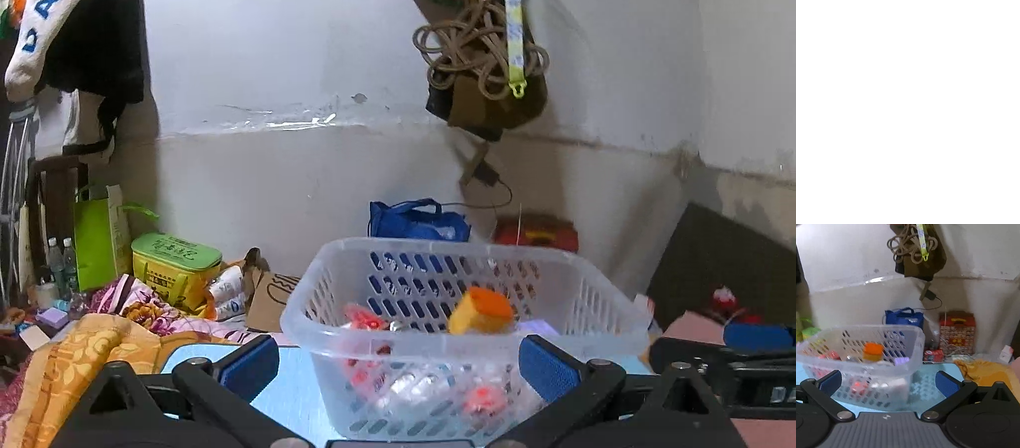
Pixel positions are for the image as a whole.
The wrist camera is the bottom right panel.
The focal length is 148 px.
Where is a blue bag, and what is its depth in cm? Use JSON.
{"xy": [904, 317], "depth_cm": 94.4}
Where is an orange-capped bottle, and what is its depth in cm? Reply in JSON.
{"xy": [873, 353], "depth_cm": 38.2}
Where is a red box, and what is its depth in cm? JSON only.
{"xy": [957, 333], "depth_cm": 93.9}
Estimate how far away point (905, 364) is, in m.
0.212
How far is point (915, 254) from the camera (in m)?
0.624
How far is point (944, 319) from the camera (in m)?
0.944
